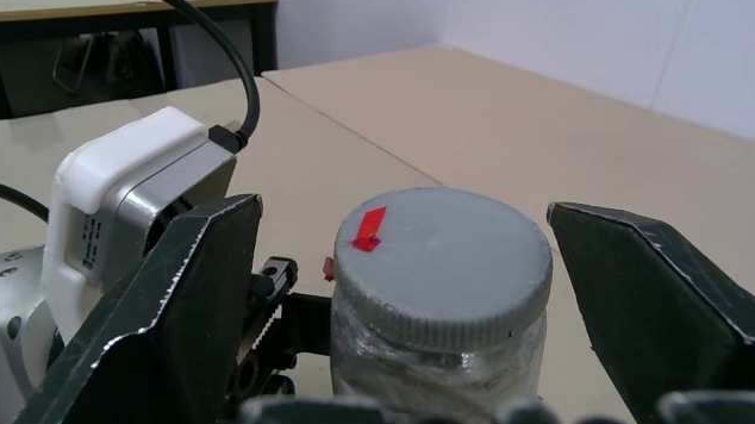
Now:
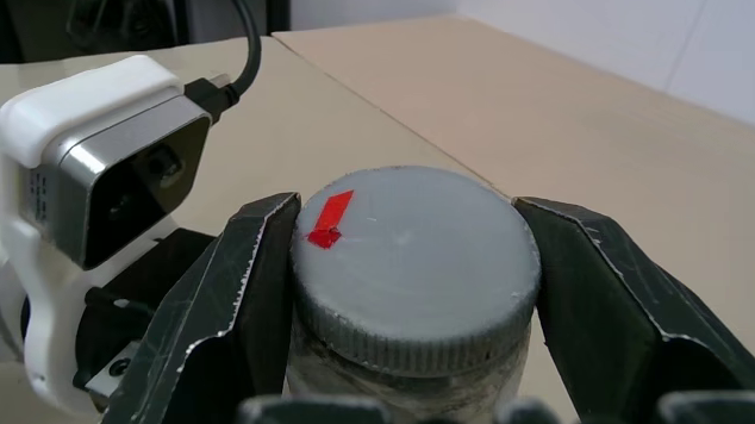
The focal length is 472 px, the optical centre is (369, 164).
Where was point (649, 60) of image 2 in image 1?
[632, 78]
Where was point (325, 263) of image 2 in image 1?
moved
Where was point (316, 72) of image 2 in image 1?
[308, 109]
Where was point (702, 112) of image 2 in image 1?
[687, 126]
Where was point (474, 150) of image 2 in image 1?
[471, 179]
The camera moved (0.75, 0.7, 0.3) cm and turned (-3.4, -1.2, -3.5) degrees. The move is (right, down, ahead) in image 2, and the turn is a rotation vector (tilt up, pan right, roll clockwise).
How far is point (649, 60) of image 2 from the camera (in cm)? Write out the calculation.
Same point in image 1: (632, 78)
Lens distortion: small
With the camera's turn undone = (632, 78) rotated by (3.4, 1.2, 3.5) degrees = (654, 65)
Parallax in x = 654 − 649 = 5 px, too small to triangulate
Depth by eye ≈ 63.8 cm
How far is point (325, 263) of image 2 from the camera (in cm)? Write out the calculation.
Same point in image 1: it moved, so can't triangulate
Depth by eye ≈ 8.2 cm
